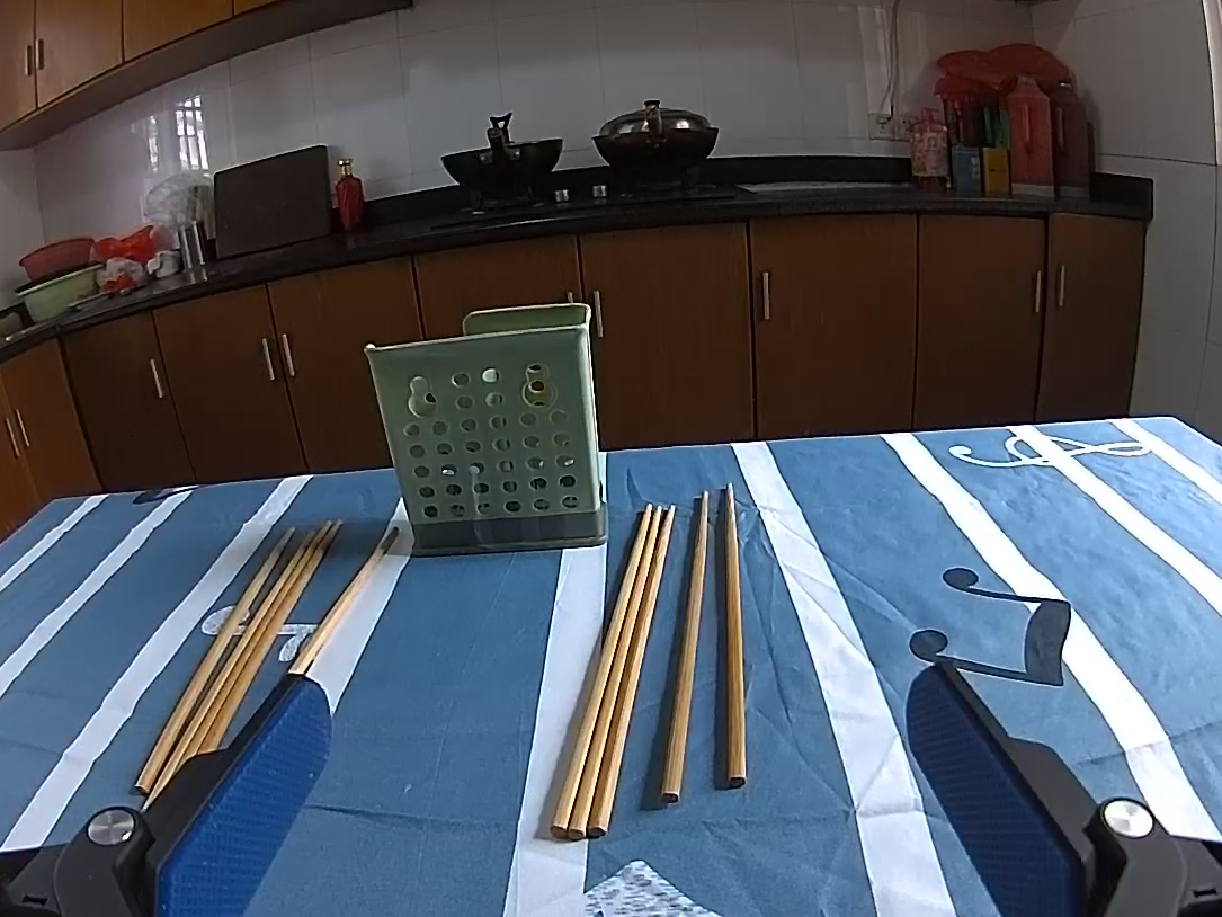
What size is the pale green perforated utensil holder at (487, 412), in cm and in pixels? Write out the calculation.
Physical span ~ 15.1 cm
Edges: (476, 312), (496, 551)
Span in the image = sqrt((496 - 476)**2 + (551 - 312)**2) = 240 px
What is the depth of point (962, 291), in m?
1.467
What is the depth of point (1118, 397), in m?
1.577
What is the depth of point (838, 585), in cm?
36.7
